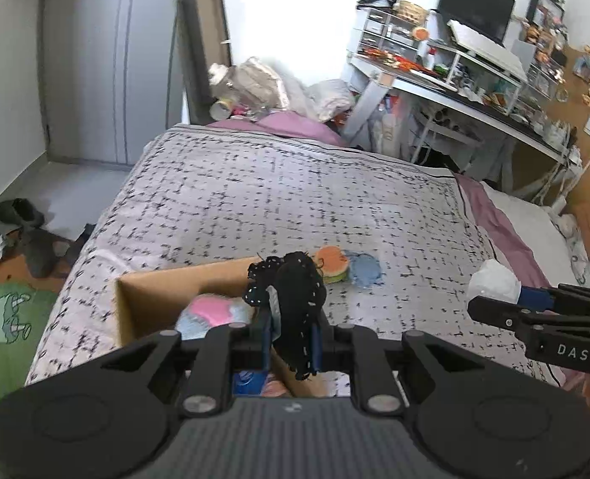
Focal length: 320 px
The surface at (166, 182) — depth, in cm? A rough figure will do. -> Close to 54 centimeters.
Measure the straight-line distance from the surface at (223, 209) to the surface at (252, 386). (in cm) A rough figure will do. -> Straight line: 32 centimeters.
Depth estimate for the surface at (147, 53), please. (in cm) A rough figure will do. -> The depth is 102 centimeters.
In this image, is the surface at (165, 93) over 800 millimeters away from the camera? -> Yes.
